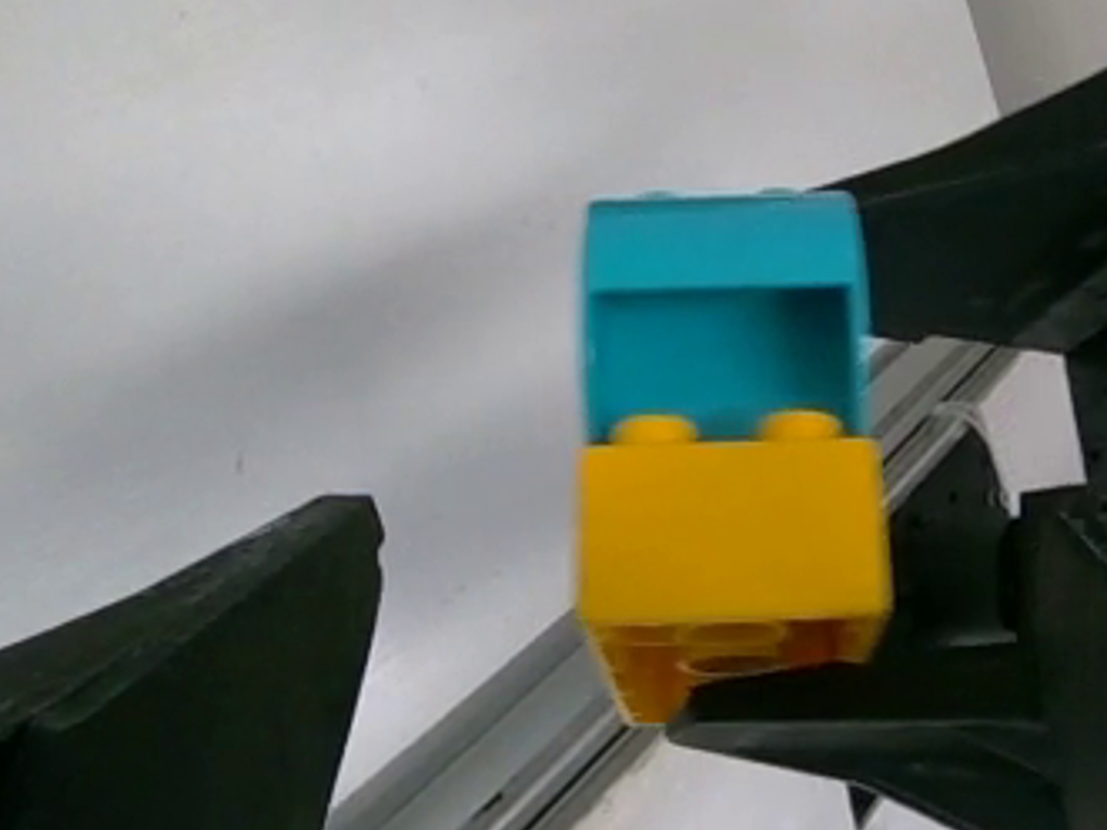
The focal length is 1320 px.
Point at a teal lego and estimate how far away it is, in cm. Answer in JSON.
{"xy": [724, 299], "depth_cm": 15.2}
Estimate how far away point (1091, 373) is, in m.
0.226
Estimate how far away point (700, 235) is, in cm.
15.1
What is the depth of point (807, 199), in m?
0.156
